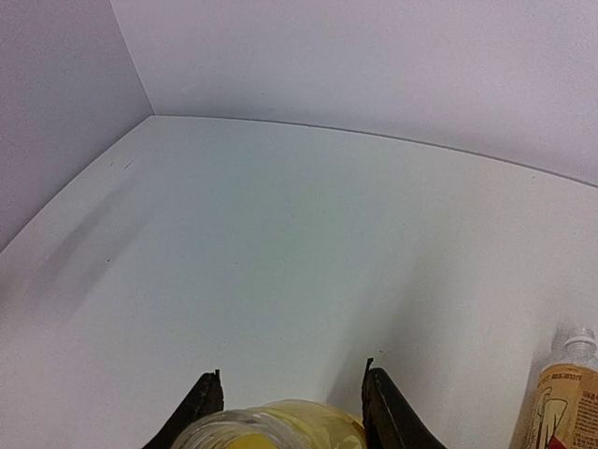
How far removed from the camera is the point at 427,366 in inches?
9.47

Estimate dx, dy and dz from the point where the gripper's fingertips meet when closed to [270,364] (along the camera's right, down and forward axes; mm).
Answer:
(-19, 72, 176)

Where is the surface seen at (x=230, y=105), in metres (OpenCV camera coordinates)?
(-0.134, -0.258, 0.652)

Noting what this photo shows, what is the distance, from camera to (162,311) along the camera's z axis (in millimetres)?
329

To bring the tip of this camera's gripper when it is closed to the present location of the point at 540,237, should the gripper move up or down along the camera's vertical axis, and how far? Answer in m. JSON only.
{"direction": "up", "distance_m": 0.038}

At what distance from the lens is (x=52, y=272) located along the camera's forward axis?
40.7 cm

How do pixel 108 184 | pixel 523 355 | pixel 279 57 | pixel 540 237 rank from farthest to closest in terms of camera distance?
pixel 108 184 > pixel 279 57 > pixel 540 237 > pixel 523 355

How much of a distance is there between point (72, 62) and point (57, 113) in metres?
0.124

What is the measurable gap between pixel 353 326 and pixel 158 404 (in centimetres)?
20.0

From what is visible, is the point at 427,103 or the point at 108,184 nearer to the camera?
the point at 427,103

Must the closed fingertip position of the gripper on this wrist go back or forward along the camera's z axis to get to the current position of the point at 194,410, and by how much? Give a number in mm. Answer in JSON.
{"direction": "back", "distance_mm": 24}

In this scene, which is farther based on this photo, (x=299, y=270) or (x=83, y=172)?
(x=83, y=172)

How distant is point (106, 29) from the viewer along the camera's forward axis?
588 mm

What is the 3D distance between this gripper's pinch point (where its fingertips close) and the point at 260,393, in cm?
18.6

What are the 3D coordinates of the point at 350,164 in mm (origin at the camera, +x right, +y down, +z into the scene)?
(83, -87, 450)

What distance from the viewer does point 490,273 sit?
11.32 inches

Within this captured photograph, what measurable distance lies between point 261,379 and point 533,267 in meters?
0.300

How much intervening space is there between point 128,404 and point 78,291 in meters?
0.196

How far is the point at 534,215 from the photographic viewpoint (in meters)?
0.322

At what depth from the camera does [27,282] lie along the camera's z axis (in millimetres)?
401

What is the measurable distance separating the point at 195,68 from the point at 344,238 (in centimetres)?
51.3

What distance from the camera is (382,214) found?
37.1cm

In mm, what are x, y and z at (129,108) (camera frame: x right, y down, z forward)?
(-427, -306, 730)

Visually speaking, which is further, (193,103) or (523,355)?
(193,103)

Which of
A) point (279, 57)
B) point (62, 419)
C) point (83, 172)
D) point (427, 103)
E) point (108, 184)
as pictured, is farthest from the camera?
point (83, 172)

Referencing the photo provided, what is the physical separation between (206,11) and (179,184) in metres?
0.337

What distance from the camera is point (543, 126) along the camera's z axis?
358mm
